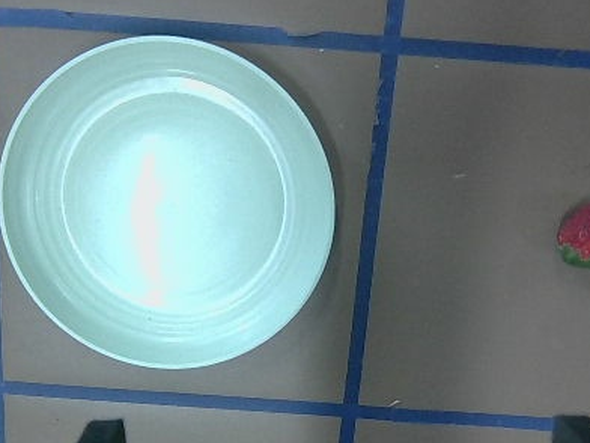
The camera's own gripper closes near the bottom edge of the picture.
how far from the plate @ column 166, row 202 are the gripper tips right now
roughly 29.3 cm
